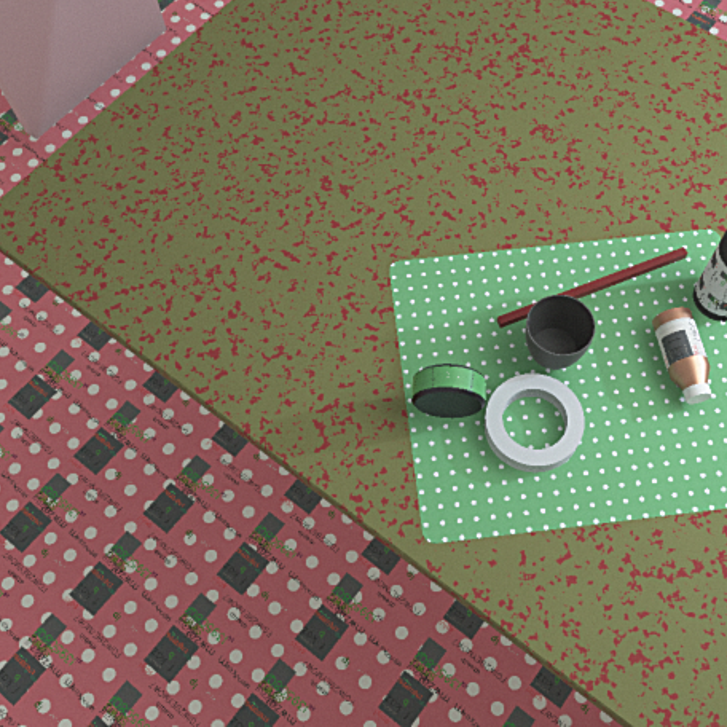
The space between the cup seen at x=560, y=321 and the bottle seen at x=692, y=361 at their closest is 3.4 in.
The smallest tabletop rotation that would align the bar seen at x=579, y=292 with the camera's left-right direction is 21°.
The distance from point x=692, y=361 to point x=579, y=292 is 6.5 in.
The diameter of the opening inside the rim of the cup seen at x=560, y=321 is 3.0 in.
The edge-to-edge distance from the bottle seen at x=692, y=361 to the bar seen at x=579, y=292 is 2.8 in.
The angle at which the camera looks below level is 65°.
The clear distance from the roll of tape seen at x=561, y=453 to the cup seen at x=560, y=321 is 0.4 in.
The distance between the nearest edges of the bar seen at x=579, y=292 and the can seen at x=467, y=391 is 3.7 in.
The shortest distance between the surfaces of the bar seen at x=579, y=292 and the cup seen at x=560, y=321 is 0.8 in.
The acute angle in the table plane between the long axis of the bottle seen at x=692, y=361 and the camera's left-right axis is 81°.
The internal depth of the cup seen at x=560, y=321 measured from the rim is 2.5 in.
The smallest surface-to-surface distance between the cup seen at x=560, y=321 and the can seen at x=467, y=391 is 2.7 in.
